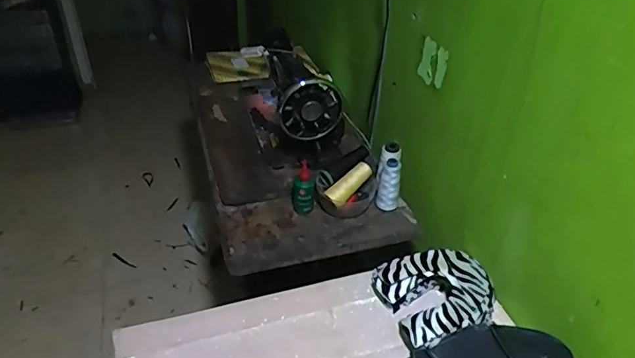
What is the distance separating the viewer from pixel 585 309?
0.679m

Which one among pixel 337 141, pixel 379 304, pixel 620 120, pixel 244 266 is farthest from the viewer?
pixel 337 141

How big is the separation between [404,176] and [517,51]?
1.443 feet

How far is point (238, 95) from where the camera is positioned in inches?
56.77

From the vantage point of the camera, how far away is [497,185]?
0.823 metres

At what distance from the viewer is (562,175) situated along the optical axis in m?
0.680

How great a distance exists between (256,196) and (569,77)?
2.191 ft

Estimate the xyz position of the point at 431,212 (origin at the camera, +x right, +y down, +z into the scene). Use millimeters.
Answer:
(231, 68, 1011)

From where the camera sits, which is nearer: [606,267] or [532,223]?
[606,267]

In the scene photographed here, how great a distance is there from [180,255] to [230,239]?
43.63 inches

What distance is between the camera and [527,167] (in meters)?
0.748

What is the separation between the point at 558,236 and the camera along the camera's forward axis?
0.704 m

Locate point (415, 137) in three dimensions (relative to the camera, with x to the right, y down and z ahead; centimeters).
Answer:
(21.6, -9.0, 109.9)

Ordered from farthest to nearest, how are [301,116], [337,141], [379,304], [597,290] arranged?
[337,141]
[301,116]
[379,304]
[597,290]

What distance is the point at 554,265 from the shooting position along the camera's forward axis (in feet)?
2.377

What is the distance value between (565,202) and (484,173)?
184 millimetres

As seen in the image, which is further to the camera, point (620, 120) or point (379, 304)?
point (379, 304)

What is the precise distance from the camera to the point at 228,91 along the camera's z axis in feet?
4.714

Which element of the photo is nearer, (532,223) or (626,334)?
(626,334)

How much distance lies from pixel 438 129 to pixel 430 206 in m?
0.157

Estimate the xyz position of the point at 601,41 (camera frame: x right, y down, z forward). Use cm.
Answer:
(33.6, -16.2, 58.6)

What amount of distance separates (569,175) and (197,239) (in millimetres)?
1616

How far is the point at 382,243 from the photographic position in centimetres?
101.1
